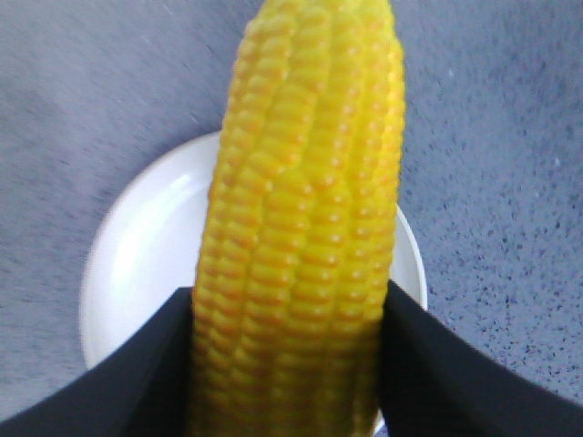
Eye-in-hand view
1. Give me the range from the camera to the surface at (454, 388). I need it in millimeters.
72 mm.
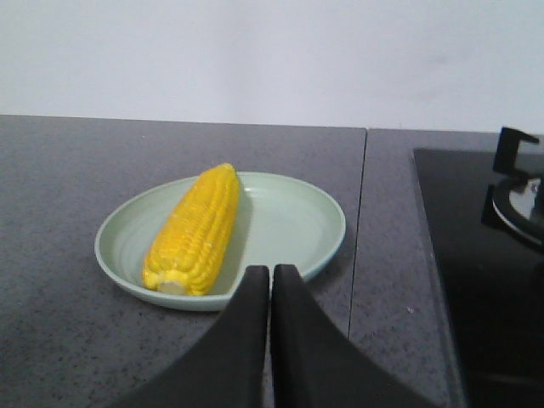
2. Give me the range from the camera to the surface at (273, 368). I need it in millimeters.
110 mm.
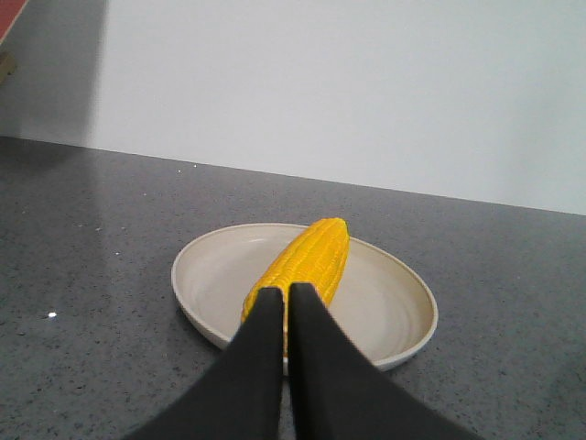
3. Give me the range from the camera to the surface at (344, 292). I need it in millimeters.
365 mm.
